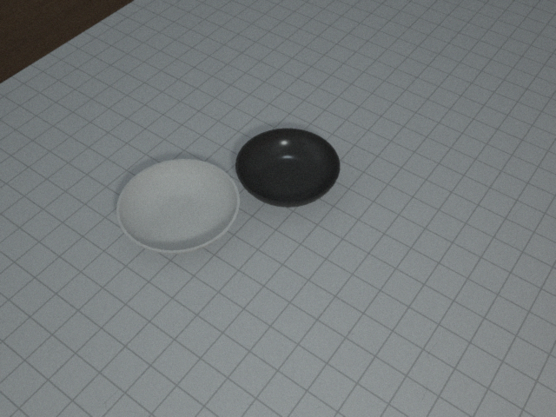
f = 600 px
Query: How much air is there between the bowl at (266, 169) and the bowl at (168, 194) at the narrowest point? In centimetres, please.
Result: 0.6cm
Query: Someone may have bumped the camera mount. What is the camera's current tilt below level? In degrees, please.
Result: 50°
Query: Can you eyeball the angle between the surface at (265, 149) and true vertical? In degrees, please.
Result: 44°
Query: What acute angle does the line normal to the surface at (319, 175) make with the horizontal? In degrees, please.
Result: 60°
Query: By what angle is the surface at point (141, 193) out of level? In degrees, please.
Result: 45°
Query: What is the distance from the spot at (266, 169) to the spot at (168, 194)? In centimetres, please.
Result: 12.6cm
